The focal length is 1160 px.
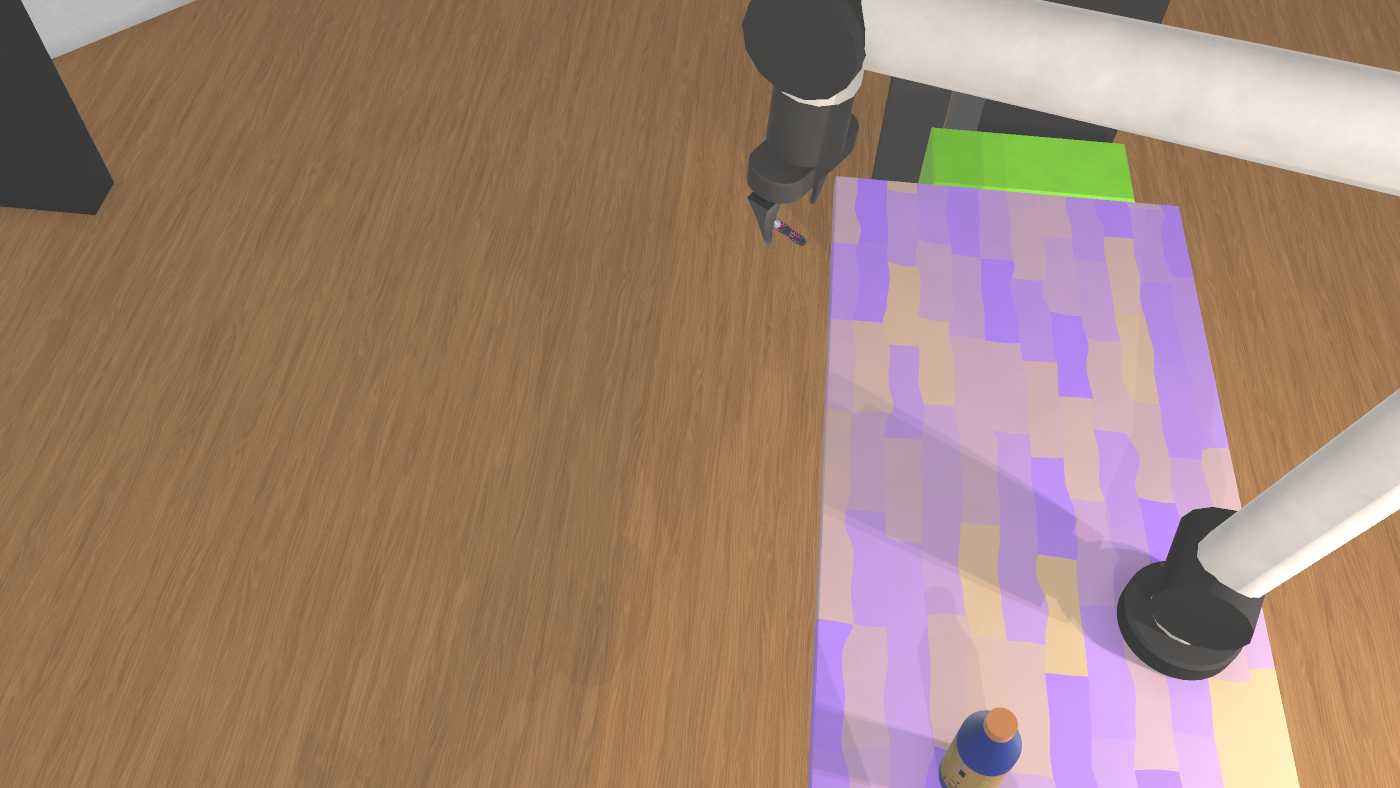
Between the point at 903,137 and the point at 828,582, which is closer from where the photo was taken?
the point at 828,582

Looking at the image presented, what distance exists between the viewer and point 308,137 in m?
2.721

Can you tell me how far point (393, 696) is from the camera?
1.922m

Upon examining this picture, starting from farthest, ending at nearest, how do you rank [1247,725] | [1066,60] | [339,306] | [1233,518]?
[339,306], [1247,725], [1233,518], [1066,60]

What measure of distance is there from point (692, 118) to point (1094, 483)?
1630 mm

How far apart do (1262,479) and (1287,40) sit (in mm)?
1441

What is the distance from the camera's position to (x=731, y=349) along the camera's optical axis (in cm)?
237.8

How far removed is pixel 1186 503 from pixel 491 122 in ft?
6.210

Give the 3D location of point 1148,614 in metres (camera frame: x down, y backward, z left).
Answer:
(0.250, -1.315, -0.508)

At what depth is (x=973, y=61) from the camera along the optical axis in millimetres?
895

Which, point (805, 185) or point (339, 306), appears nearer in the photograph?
point (805, 185)

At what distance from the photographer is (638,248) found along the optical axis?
2.539 metres

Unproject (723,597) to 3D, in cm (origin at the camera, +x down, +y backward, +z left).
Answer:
(35.8, -204.5, -4.1)

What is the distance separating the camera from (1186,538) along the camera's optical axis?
1.249 meters

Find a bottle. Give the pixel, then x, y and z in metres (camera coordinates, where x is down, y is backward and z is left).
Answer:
(982,751), at (0.346, -1.125, -0.273)

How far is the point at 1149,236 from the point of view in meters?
1.721

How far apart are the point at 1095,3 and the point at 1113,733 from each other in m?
1.278

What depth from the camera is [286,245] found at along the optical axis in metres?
2.516
